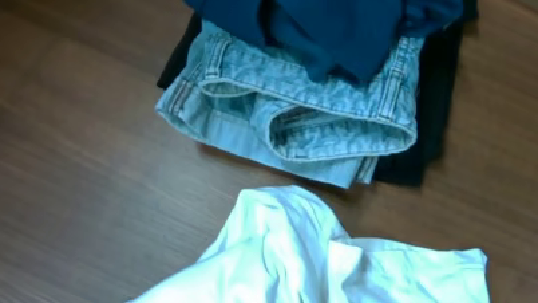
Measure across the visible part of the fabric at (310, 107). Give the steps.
True size ~ 21.5 cm
Edges: (163, 96), (414, 115)
Apparent size = sqrt((414 - 163)**2 + (115 - 96)**2) = 252 px
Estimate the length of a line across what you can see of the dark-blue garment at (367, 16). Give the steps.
True size ~ 22.6 cm
Edges: (204, 16), (459, 16)
Apparent size = 459 - 204 = 255 px
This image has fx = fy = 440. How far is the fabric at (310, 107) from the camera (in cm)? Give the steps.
Distance from the camera = focal length * true size / apparent size = 440 * 21.5 / 252 = 37.5 cm
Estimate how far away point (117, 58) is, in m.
0.446
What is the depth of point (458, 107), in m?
0.459
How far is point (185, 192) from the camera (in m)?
0.421
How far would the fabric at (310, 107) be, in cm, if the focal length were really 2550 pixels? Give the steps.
Distance from the camera = focal length * true size / apparent size = 2550 * 21.5 / 252 = 217.6 cm
